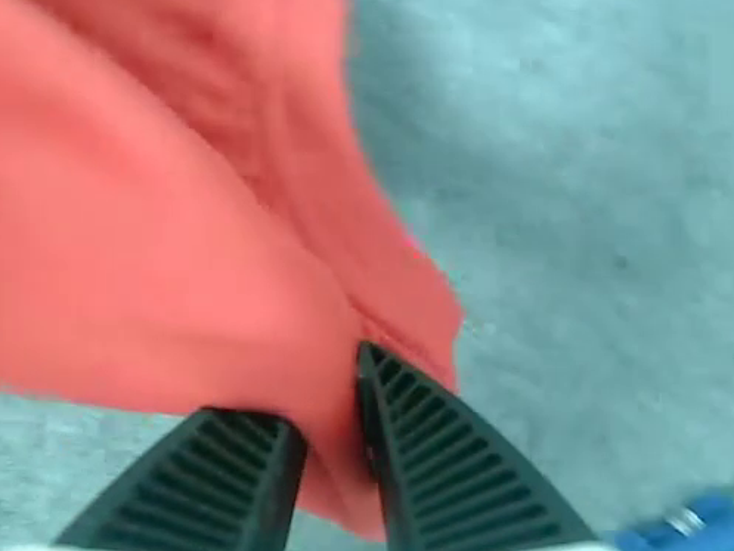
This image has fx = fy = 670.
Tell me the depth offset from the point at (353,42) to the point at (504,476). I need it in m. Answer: -0.149
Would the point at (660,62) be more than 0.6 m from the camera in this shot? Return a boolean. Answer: False
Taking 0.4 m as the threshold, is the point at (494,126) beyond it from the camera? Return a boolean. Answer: False
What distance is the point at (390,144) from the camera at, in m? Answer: 0.252
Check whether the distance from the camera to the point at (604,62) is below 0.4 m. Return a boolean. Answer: True
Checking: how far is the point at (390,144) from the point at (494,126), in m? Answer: 0.041
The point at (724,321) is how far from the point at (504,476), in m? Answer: 0.237
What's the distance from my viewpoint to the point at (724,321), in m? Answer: 0.290
